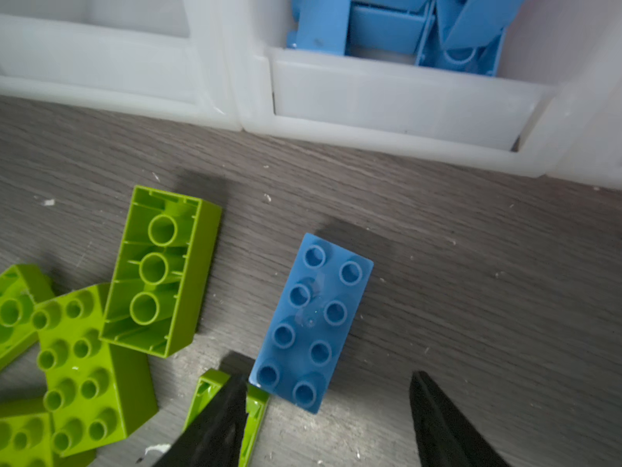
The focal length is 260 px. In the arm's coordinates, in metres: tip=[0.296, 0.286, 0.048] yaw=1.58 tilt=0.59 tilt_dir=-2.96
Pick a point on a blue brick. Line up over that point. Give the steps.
Blue brick: at (312, 320)
Where the gripper would land: (331, 370)
Gap right in the picture ≈ -0.007 m
Gap up in the picture ≈ 0.019 m
Picture right, in the arm's axes = (cos(yaw), sin(yaw)) = (cos(1.58), sin(1.58)) = (-0.009, 1.000)
Picture up, in the arm's axes = (-sin(yaw), cos(yaw)) = (-1.000, -0.009)
Move = gap right × picture right + gap up × picture up = -0.007 × (-0.009, 1.000) + 0.019 × (-1.000, -0.009) = (-0.019, -0.007) m
Goal = tip + move = (0.296, 0.286) + (-0.019, -0.007) = (0.277, 0.279) m
Distance to move = √((-0.019)² + (-0.007)²) = 0.02025 m
Already lined up (within 0.02 m)? 0.02025 ≥ 0.02, so no
